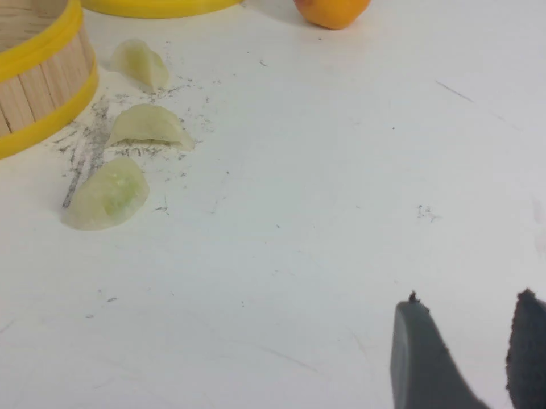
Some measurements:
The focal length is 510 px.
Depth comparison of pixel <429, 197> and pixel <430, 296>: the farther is pixel <429, 197>.
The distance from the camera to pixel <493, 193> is 33.2 centimetres.
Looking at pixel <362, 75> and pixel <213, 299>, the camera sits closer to pixel <213, 299>.
